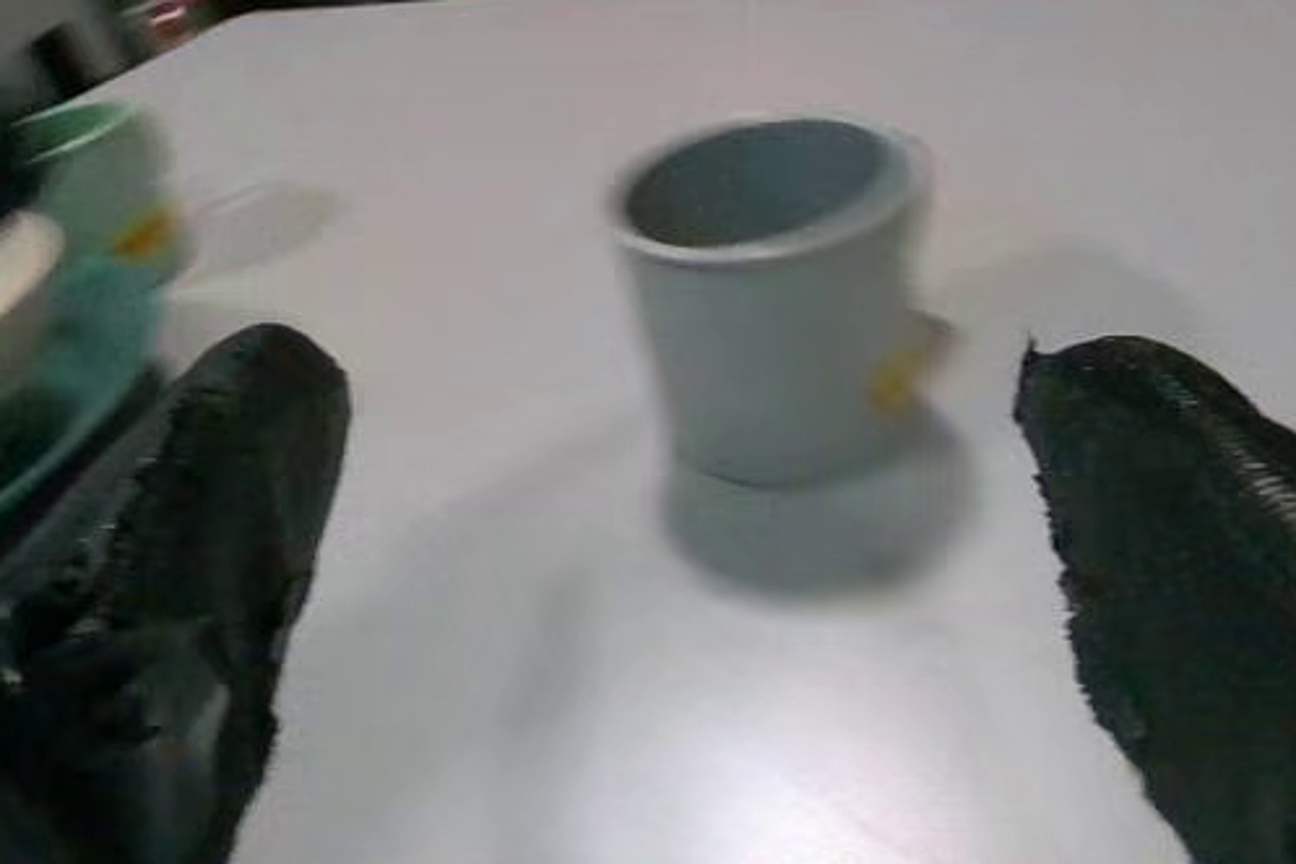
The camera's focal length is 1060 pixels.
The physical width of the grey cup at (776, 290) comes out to 75 millimeters.
